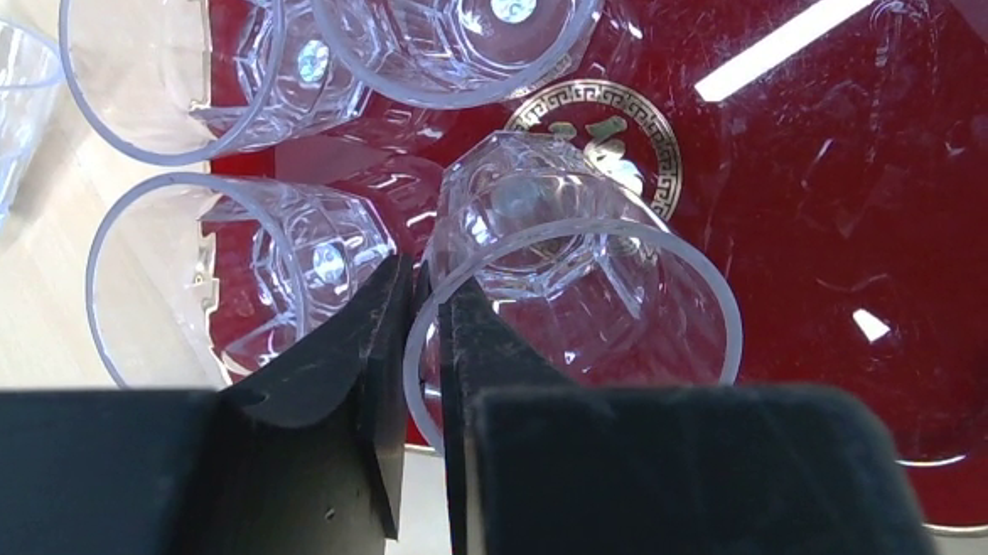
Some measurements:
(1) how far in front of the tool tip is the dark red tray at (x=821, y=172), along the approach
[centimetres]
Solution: 3.5cm
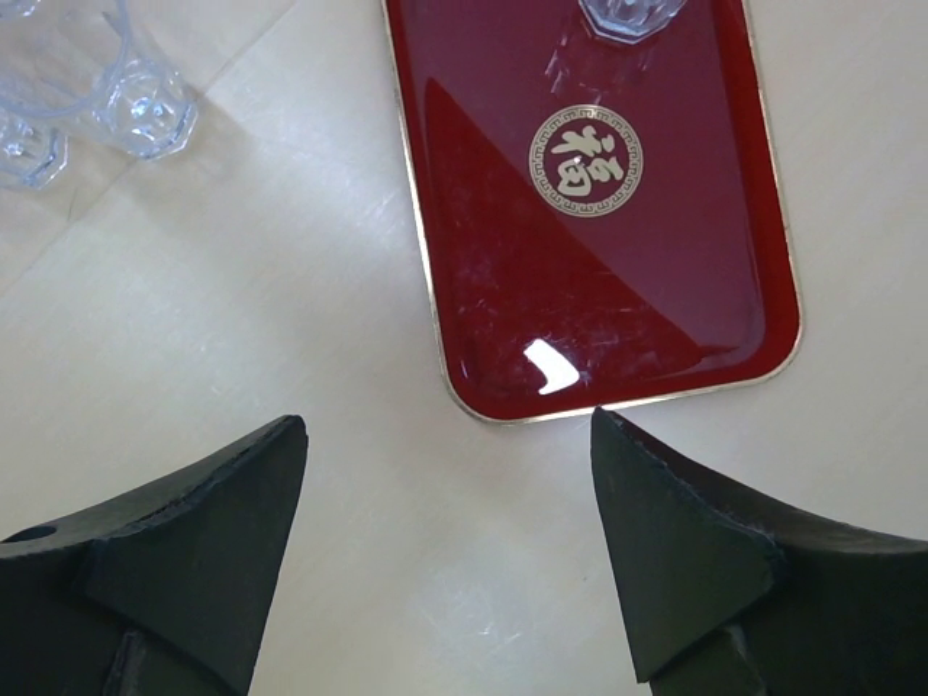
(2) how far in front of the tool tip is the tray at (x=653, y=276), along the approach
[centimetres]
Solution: 12.5cm
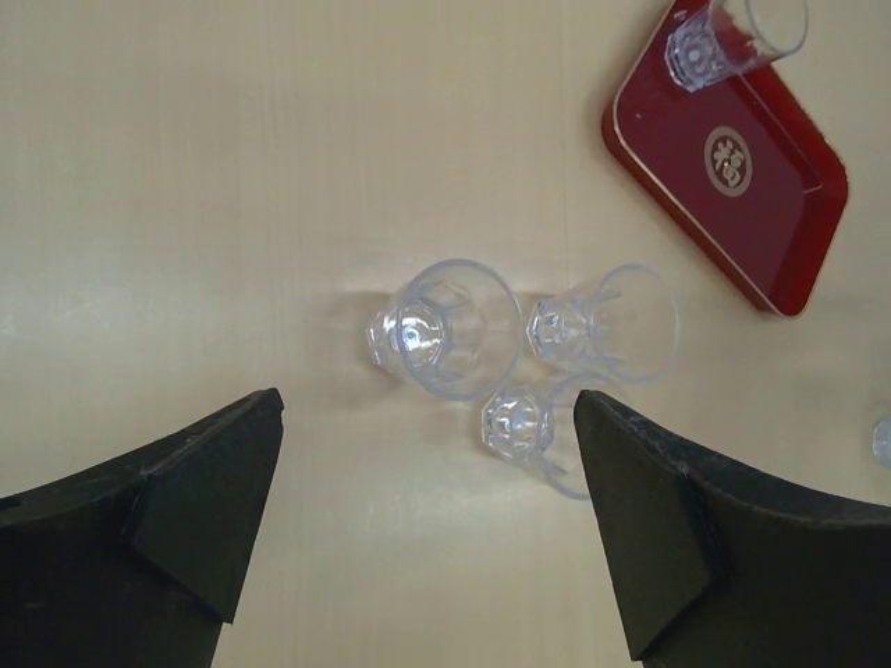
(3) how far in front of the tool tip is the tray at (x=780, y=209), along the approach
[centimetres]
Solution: 29.2cm
